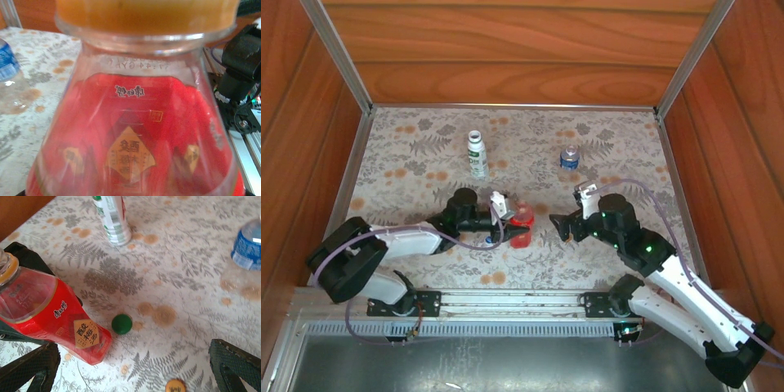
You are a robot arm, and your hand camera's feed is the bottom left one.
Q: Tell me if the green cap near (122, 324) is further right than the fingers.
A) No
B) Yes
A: A
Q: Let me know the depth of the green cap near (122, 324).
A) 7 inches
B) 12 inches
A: B
